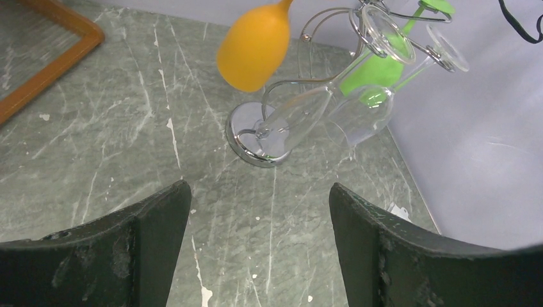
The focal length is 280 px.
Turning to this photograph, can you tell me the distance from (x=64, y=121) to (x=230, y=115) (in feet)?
0.889

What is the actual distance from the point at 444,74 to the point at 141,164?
740 millimetres

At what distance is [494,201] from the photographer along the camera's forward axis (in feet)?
2.074

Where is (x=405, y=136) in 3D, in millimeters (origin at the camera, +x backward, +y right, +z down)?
(-811, 397, -55)

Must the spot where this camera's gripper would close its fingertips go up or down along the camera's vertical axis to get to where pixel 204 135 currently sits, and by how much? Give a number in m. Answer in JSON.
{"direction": "up", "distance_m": 0.054}

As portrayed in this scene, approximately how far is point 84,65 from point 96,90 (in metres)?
0.054

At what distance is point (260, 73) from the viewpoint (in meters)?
0.353

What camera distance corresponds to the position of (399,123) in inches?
32.44

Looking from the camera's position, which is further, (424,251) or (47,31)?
(47,31)

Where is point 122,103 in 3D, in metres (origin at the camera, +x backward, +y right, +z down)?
(-0.467, -0.252, -0.087)

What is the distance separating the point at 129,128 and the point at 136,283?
1.367 ft

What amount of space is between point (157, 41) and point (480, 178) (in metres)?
0.792

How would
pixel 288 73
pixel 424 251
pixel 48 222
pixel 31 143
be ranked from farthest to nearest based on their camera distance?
1. pixel 288 73
2. pixel 31 143
3. pixel 48 222
4. pixel 424 251

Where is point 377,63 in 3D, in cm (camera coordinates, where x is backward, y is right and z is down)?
(-40.2, 15.6, -13.4)

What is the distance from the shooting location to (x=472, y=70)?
0.647 metres

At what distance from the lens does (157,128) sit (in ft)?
1.560

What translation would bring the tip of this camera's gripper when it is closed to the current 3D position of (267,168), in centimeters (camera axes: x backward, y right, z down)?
(-39.2, 0.1, 0.9)

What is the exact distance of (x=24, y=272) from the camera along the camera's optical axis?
50mm

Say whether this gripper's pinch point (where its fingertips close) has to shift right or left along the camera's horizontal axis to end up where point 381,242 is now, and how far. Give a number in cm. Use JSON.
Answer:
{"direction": "right", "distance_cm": 3.8}

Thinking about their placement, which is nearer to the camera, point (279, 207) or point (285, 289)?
point (285, 289)

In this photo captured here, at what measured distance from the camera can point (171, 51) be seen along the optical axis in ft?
1.857

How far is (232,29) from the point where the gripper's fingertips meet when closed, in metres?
0.248

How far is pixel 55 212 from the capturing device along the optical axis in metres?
0.357

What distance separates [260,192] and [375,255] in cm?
43.0

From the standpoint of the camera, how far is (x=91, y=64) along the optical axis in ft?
1.549

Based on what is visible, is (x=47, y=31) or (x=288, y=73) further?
(x=288, y=73)

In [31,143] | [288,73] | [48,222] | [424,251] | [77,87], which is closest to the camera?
[424,251]
